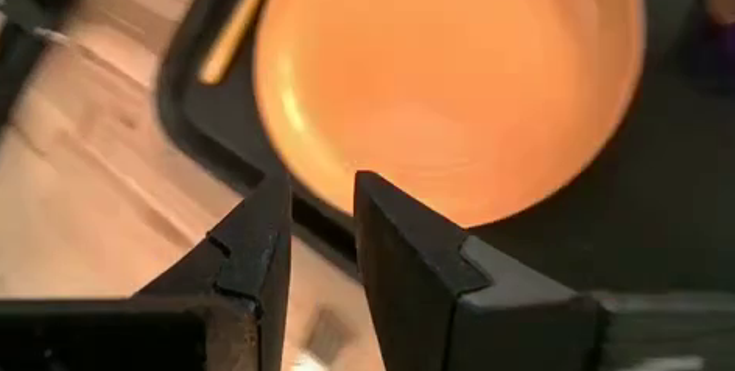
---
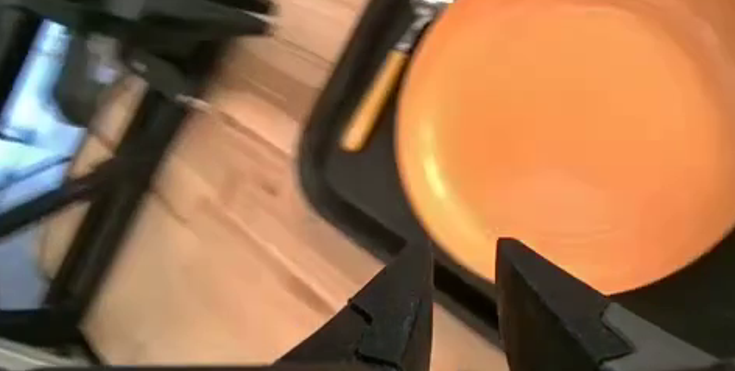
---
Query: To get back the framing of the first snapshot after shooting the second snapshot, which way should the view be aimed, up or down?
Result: Down
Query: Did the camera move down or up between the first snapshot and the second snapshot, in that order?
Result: Up
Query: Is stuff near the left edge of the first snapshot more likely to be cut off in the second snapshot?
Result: No
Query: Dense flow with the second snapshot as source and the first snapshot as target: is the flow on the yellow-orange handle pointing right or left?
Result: Left
